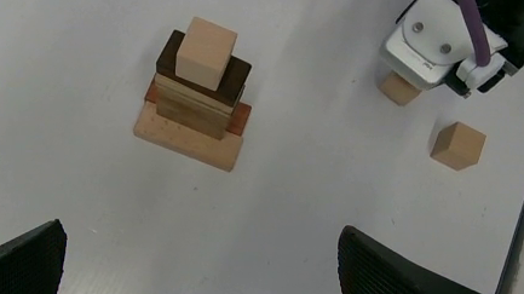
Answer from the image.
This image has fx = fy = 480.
If the camera turned away from the light-tan wood block at (459, 143) by mistake, from which edge of the view would the light-tan wood block at (459, 143) leave, right or left?
1: right
2: left
1

To shove the light-tan wood block at (459, 143) toward the middle of the image, which side of it do you press on, left or right?
1: right
2: left
1

If air were blown at the light tan cube at (395, 86) from the outside inward toward the photo's middle, which way would the light tan cube at (395, 86) be pushed, right or left?
1: left
2: right
1

Ranking the objects by how close they appear to the image's bottom edge, closest first, does the light-tan wood block at (459, 143) rank above the light tan cube at (395, 86)?
1: no
2: yes
2

